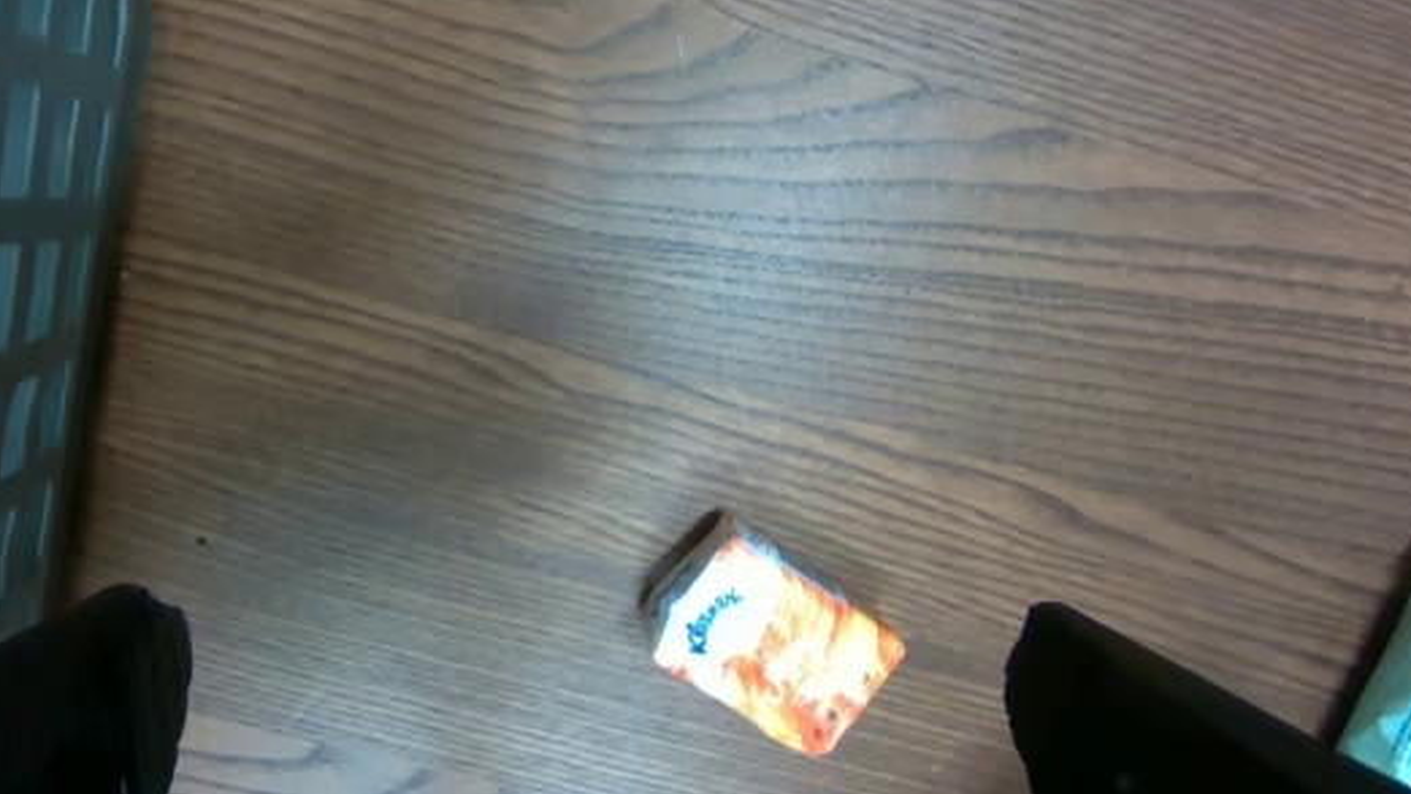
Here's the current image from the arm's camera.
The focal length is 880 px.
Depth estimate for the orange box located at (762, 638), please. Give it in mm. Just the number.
294

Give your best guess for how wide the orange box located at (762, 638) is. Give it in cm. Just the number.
5.1

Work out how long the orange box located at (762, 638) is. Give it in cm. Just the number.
8.1

